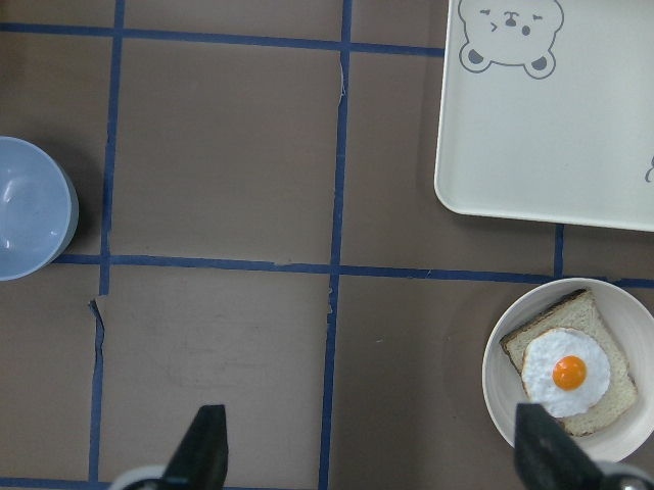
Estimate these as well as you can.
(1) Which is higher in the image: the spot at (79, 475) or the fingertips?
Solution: The fingertips are higher in the image.
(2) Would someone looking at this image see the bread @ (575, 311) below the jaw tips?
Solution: No.
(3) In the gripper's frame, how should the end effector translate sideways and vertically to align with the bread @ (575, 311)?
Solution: Move 23.9 cm right and 4.7 cm down.
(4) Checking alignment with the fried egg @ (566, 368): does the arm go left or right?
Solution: Hmm, right.
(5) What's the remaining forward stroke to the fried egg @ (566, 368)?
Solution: It's 30.7 cm.
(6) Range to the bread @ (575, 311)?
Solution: About 48.8 cm from the camera.
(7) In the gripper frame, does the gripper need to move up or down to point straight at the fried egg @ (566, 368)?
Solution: You'd move down.
